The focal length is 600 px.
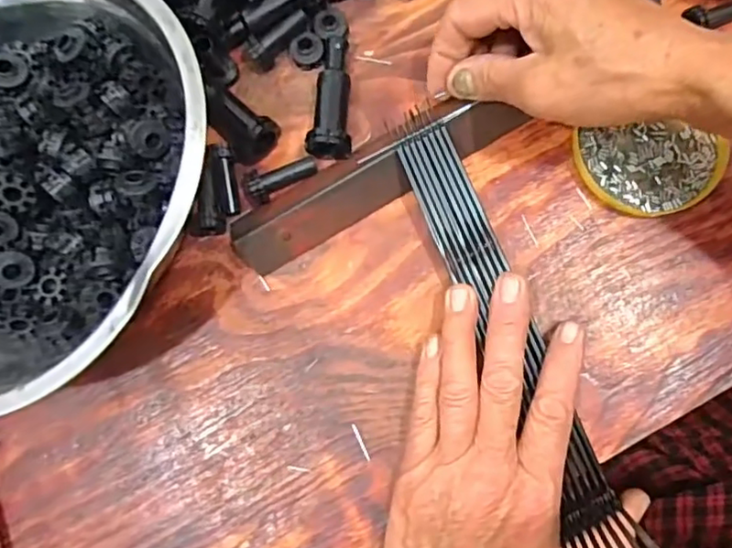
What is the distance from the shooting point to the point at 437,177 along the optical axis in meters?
0.31

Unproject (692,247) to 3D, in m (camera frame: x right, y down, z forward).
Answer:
(0.180, -0.015, 0.310)

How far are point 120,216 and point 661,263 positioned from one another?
0.927ft

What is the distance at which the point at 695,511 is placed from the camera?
446mm

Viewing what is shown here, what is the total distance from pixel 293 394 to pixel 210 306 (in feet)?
0.21

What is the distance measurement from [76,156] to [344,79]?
0.14 meters

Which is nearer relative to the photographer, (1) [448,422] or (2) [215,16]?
(1) [448,422]

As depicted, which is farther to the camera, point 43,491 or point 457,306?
point 43,491

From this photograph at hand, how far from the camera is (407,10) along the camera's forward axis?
1.118 ft

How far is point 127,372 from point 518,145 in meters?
0.25

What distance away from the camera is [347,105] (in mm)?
329

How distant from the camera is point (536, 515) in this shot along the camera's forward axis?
27.3 cm

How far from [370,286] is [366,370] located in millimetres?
45

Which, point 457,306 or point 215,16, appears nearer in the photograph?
point 457,306

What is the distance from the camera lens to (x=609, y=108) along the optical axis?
0.24 m

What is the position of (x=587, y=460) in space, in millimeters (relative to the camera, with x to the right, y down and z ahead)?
(115, 97, 301)

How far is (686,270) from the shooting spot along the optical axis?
12.18 inches

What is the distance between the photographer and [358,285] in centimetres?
32.6

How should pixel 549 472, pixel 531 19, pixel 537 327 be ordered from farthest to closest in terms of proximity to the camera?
pixel 537 327 → pixel 549 472 → pixel 531 19

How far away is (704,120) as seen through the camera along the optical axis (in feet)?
0.76

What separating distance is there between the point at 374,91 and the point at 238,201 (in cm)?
9.8

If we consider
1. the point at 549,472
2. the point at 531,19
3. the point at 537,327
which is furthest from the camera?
the point at 537,327

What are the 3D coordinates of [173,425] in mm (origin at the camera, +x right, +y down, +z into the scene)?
(-99, 79, 332)
